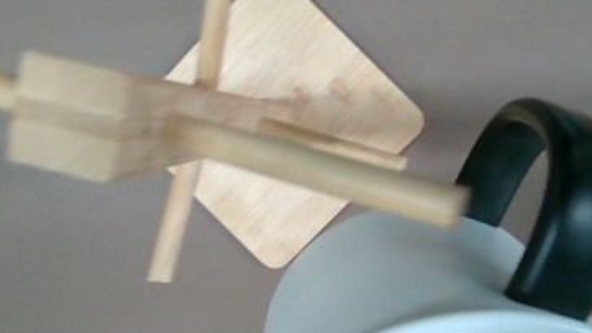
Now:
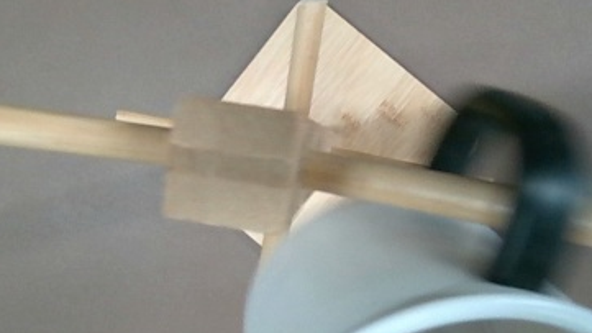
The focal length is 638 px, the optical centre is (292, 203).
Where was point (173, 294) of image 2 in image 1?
[119, 248]
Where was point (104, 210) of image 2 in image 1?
hidden
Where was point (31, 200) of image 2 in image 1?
out of view
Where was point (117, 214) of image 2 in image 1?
hidden
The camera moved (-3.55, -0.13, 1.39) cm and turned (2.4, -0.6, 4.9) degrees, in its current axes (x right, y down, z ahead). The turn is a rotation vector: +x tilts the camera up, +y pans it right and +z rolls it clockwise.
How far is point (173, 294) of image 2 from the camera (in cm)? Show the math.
Match in image 1: (119, 248)
Lens distortion: small
Without the rotation = (119, 248) rotated by (-2.4, 0.6, -4.9) degrees = (131, 289)
Parallax in x = 131 - 173 = -42 px
Pixels from centre = 131 - 292 = -161 px
Depth = (focal length · move right - pixels from centre · move ahead) / parallax = (638 · (-3.55) - (-161) · 1.39) / (-42) = (-2264.9 - (-223.79)) / (-42) = -2041.11 / (-42) = 48.6 cm
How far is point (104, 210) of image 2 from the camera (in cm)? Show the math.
Match in image 1: hidden, so can't triangulate
Estimated depth ≈ 48.1 cm
